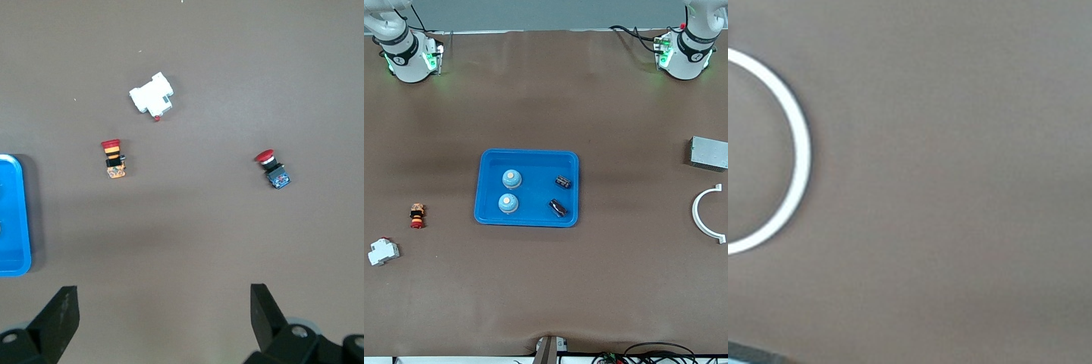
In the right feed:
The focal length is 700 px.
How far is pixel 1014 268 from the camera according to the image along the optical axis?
22.81 inches

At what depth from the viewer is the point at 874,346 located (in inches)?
22.81

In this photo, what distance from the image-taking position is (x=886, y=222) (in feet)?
1.87

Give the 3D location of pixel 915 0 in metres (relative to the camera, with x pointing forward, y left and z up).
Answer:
(0.553, -0.002, 0.136)

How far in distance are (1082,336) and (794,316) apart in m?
0.24

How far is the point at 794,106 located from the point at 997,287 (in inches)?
8.69

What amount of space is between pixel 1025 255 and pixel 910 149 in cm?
12.8

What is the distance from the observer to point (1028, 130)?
56.8 cm

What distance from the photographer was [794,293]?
57.0 centimetres

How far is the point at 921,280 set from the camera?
57.5 cm

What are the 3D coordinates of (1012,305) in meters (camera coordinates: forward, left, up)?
(0.583, -0.085, -0.104)

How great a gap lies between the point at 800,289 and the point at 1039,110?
9.42 inches

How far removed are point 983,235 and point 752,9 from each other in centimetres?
25.4

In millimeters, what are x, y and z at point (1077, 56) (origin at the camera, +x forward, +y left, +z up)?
(565, -126, 94)

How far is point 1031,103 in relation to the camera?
1.858 ft

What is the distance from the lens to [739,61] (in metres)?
0.53

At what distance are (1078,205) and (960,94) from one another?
13.1cm

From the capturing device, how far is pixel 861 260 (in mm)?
571
